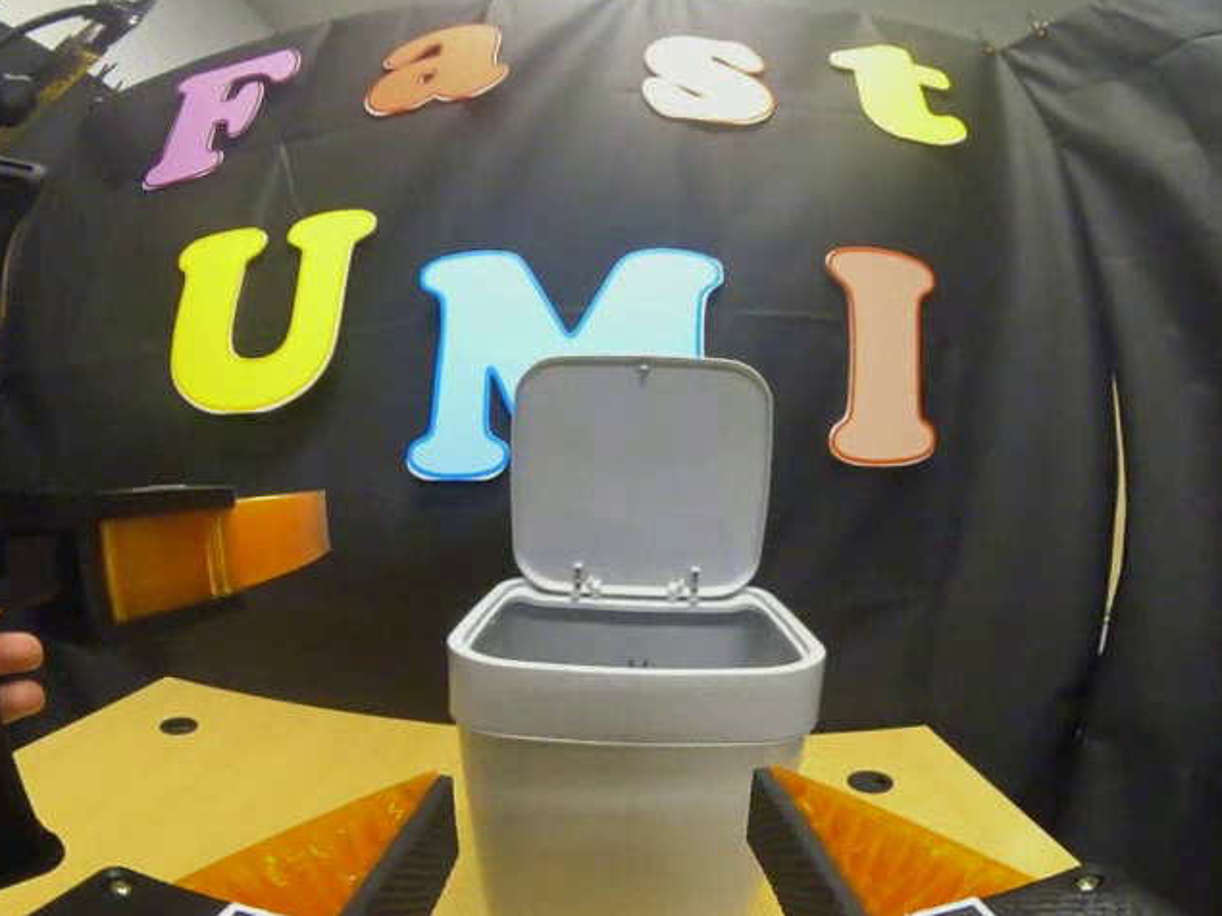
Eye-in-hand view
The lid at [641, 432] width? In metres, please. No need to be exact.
0.19
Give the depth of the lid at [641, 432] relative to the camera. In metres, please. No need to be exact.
0.44
